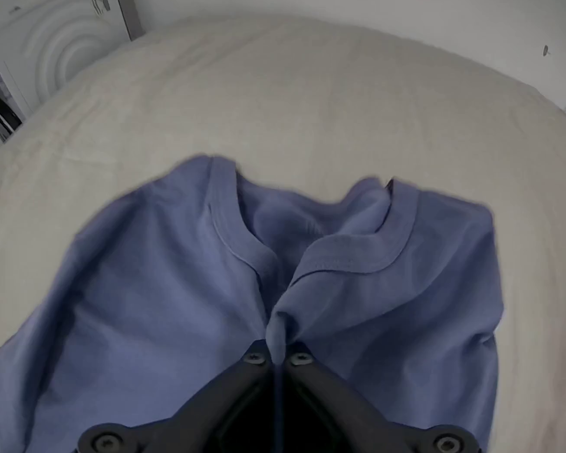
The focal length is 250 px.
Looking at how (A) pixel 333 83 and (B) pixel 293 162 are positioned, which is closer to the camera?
(B) pixel 293 162

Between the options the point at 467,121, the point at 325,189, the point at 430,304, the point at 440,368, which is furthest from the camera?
the point at 467,121

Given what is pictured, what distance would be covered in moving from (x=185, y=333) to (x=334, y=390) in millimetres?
90

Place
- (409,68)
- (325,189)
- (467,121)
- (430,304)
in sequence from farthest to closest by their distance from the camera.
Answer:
(409,68)
(467,121)
(325,189)
(430,304)

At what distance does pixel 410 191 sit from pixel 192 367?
0.577 feet

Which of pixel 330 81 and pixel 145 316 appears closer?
pixel 145 316

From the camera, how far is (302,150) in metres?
0.205

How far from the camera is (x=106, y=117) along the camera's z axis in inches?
10.66

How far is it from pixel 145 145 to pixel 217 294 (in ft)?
0.609

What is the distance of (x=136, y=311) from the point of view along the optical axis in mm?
128

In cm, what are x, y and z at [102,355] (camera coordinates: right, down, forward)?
(-11.3, 8.0, 11.2)

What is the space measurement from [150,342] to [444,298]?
17.8 cm

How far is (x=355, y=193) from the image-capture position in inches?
6.73

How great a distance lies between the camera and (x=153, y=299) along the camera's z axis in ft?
0.436

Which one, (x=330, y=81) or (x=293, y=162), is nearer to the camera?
(x=293, y=162)

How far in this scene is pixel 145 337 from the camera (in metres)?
0.119

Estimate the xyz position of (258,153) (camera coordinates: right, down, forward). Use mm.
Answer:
(-20, -63, 205)

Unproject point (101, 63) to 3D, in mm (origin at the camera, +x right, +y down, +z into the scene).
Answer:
(-523, -481, 482)

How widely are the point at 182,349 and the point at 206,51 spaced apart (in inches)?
19.41

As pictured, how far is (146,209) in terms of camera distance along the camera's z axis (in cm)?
16.6

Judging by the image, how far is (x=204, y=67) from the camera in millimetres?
332

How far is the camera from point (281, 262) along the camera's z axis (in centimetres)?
14.4

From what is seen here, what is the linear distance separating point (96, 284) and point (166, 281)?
5.8 cm
